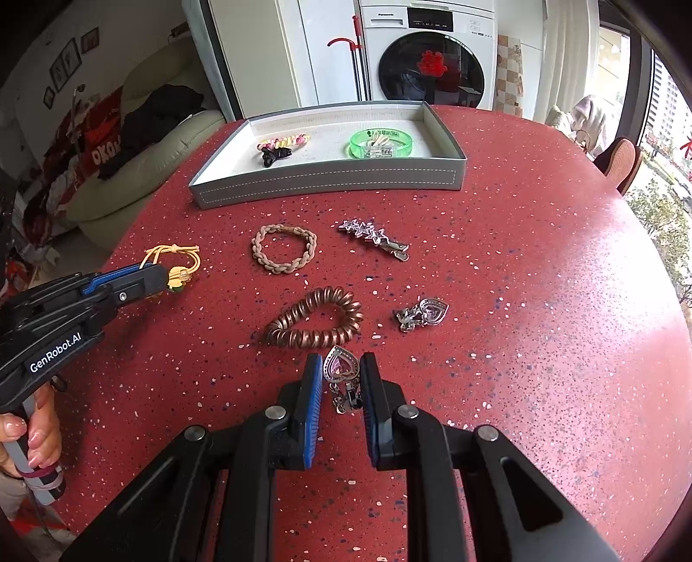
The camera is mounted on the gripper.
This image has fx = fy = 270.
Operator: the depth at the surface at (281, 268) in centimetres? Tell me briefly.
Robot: Roughly 19.4cm from the viewpoint.
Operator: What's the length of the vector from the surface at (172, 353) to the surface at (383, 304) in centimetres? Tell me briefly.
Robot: Looks like 16.2cm.
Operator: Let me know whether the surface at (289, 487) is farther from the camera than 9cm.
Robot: yes
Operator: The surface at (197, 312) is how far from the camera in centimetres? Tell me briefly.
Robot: 19.1cm or so.
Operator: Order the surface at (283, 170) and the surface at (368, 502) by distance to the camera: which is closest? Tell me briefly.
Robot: It's the surface at (368, 502).
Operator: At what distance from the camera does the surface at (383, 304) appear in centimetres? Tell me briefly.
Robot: I'd estimate 17.4cm.
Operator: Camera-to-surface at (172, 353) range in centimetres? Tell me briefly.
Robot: Looks like 17.3cm.
